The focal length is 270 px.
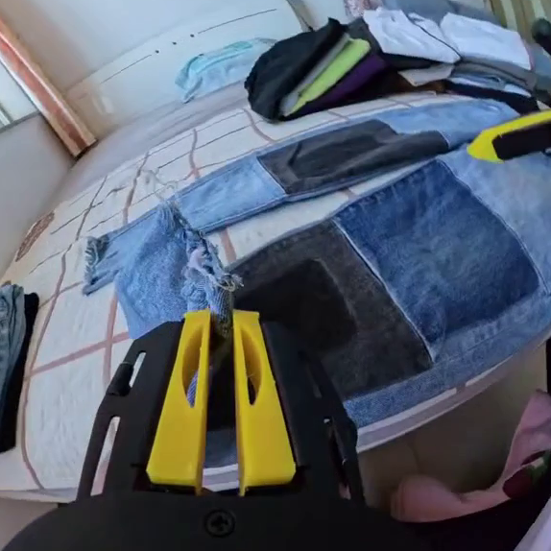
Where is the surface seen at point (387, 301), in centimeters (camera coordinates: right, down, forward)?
(14.5, 3.0, 34.0)

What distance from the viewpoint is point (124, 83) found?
2.034 metres

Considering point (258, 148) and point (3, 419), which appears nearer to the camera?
point (3, 419)

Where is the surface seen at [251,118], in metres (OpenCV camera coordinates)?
(-0.067, -0.637, 1.015)

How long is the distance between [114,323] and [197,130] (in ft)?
3.369

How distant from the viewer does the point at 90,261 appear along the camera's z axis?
58.2cm

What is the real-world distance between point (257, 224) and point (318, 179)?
0.161 m

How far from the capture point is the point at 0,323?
0.409m

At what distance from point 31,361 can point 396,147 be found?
96.1 centimetres

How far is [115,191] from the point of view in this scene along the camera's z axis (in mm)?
903

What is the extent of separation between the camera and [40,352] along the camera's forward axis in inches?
16.62

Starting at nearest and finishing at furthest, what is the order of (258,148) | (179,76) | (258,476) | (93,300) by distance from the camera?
(258,476) → (93,300) → (258,148) → (179,76)

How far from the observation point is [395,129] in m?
0.678

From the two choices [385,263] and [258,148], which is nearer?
[385,263]

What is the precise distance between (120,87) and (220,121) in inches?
76.05

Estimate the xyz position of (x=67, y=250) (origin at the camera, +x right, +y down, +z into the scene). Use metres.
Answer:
(-0.660, -0.108, 0.704)

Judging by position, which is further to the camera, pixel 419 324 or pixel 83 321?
pixel 83 321

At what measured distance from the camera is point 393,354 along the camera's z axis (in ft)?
0.984

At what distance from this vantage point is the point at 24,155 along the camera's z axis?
133.0 cm

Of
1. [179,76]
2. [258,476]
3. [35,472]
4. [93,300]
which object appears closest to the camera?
[258,476]

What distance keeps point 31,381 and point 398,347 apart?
0.665 metres

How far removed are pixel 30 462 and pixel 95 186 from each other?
46.56 inches

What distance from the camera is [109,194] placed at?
0.899 metres
